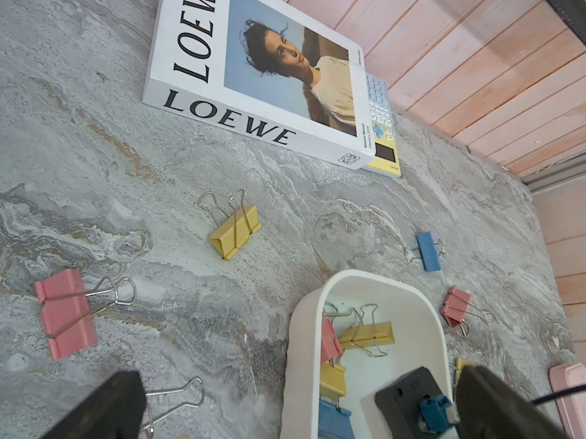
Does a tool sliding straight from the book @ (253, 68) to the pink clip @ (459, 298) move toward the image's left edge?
No.
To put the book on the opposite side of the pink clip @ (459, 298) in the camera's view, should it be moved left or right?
Right.
